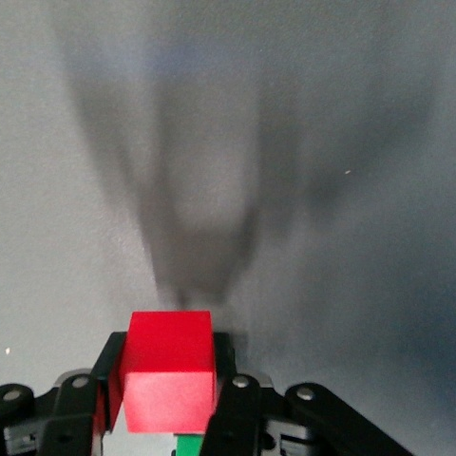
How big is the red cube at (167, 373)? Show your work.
Real size ≈ 4.4 cm
Opposite edges: (167, 312), (167, 432)
Size in the image = 432 - 312 = 120 px
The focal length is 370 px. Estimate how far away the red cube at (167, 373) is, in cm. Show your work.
Depth = focal length · real size / size in the image = 370 · 4.4 / 120 = 13.6 cm
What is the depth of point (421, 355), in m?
0.204
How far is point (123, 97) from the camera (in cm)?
14.3
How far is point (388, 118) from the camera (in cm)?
14.2
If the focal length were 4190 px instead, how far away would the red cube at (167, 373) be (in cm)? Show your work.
Depth = focal length · real size / size in the image = 4190 · 4.4 / 120 = 153.6 cm
